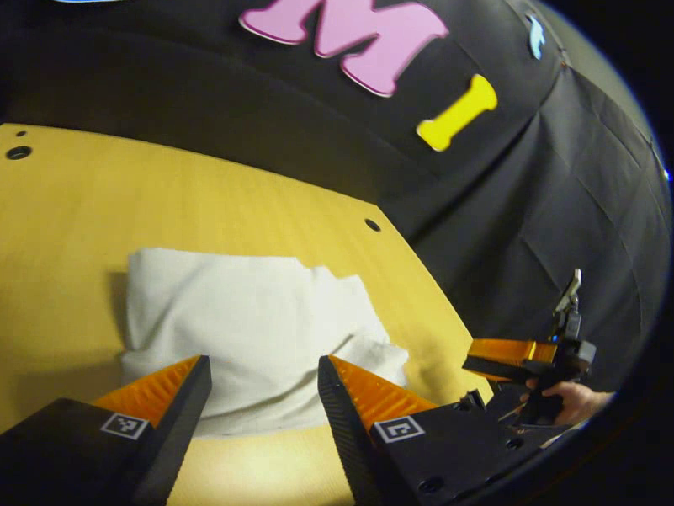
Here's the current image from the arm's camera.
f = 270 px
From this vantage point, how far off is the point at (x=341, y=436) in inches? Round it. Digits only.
3

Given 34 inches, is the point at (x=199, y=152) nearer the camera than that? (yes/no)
yes

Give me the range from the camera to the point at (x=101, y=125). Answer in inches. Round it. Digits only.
11

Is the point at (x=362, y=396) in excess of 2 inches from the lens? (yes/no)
yes

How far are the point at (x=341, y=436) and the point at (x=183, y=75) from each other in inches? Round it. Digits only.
19

